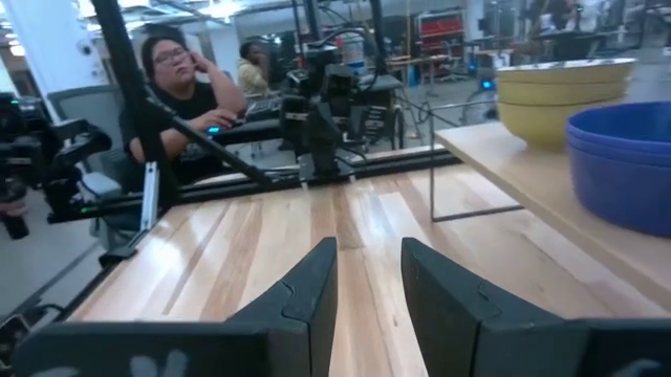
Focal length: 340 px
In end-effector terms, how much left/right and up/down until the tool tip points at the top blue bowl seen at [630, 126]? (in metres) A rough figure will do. Move 0.21 metres right and 0.01 metres up.
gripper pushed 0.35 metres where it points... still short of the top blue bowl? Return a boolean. False
